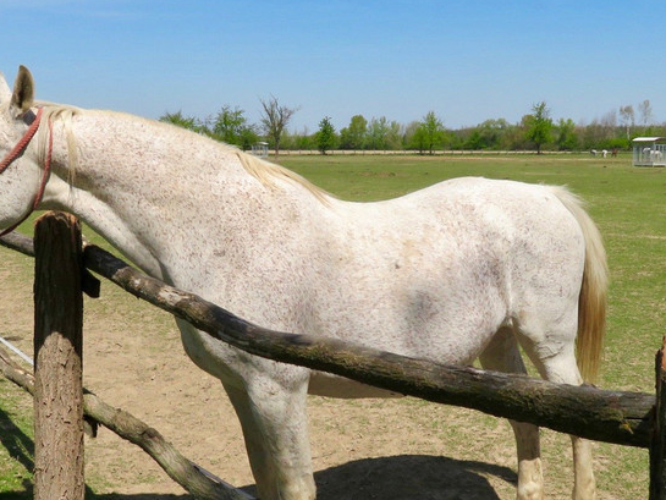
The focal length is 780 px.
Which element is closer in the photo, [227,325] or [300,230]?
[227,325]

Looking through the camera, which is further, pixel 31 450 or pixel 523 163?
pixel 523 163

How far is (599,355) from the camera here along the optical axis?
4.68 metres

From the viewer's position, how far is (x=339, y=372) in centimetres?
231

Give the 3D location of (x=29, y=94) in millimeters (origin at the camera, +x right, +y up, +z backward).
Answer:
(-1277, 653, -3242)

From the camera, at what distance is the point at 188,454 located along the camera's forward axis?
5610 millimetres

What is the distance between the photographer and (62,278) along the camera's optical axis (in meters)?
3.63

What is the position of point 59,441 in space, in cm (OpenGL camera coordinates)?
(-135, -94, -379)

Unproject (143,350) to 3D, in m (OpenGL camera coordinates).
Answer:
(-2.06, -1.09, -8.41)

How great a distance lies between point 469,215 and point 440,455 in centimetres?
237

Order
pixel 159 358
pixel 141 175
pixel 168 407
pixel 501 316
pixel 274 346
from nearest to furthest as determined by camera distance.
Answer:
1. pixel 274 346
2. pixel 141 175
3. pixel 501 316
4. pixel 168 407
5. pixel 159 358

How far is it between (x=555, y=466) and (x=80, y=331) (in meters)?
3.49

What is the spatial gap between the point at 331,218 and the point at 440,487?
2407 millimetres

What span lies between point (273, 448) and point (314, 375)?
371mm

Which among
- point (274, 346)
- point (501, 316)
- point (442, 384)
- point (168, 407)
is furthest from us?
point (168, 407)

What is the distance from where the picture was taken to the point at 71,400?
3783 mm

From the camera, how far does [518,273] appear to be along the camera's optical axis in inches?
164

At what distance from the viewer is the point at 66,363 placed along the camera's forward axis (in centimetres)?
374

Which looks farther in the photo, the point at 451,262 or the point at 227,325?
the point at 451,262

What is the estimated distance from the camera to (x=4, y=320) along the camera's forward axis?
9.42 m

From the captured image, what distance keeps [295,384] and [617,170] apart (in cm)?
5158

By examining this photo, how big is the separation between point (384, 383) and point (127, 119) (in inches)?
78.4

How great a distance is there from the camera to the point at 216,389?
7143 mm
